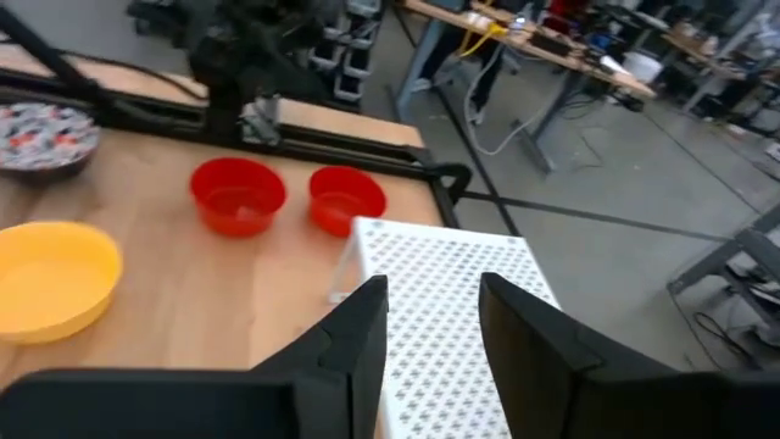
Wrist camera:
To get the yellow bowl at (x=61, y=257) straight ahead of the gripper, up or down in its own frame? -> down
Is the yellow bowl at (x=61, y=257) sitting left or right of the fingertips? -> left
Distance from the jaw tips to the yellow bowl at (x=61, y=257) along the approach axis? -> approximately 10.1 in
